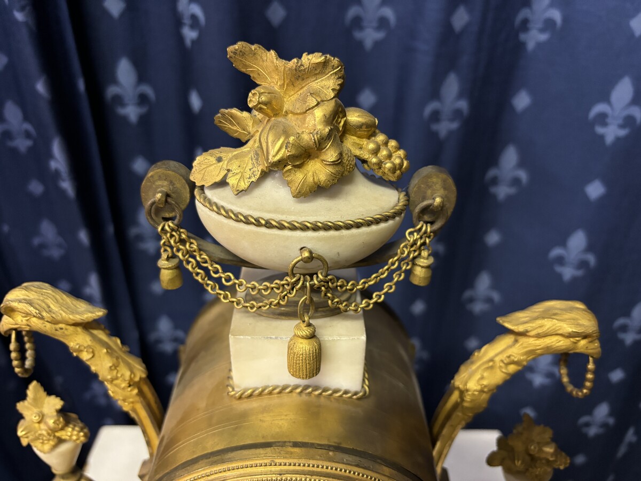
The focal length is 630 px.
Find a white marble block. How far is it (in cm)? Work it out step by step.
Location: (275, 336)
Edges: (229, 342), (364, 351)
Apparent span = √((364 − 229)² + (351 − 342)²) = 135 px
Physical span ≈ 5.6 cm
Distance from the camera = focal length × physical span / apparent span = 630 × 5.6 / 135 = 26.1 cm
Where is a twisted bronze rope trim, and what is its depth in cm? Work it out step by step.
Location: (300, 224)
Edges: (196, 199), (400, 214)
Apparent span = √((400 − 196)² + (214 − 199)²) = 205 px
Physical span ≈ 7.6 cm
Distance from the camera = focal length × physical span / apparent span = 630 × 7.6 / 205 = 23.4 cm
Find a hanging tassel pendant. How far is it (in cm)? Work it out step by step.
Location: (304, 352)
Edges: (303, 378), (304, 324)
Apparent span = √((304 − 303)² + (378 − 324)²) = 54 px
Physical span ≈ 2.1 cm
Distance from the camera = focal length × physical span / apparent span = 630 × 2.1 / 54 = 24.5 cm
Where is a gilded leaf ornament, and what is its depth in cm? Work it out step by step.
Location: (295, 128)
Edges: (216, 116), (404, 151)
Apparent span = √((404 − 216)² + (151 − 116)²) = 191 px
Physical span ≈ 7.2 cm
Distance from the camera = focal length × physical span / apparent span = 630 × 7.2 / 191 = 23.7 cm
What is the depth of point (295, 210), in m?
0.235
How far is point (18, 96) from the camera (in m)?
0.350
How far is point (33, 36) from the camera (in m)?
0.323
